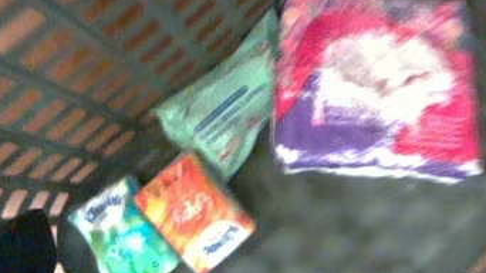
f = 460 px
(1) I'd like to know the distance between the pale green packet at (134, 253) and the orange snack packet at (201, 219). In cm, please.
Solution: 5.3
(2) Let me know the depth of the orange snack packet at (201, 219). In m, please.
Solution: 0.321
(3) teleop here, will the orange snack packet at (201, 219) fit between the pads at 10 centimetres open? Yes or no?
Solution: Yes
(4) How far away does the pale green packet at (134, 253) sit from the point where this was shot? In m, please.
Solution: 0.321
